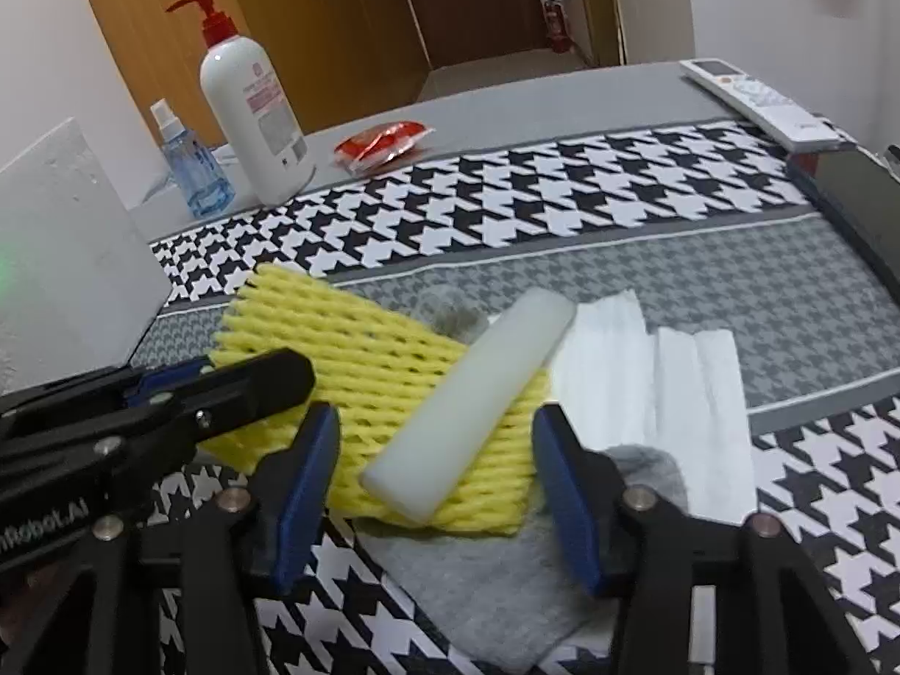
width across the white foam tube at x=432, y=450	0.02 meters
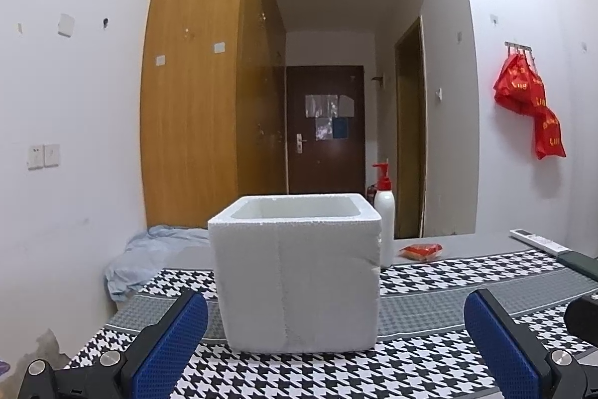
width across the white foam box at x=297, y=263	0.17 meters
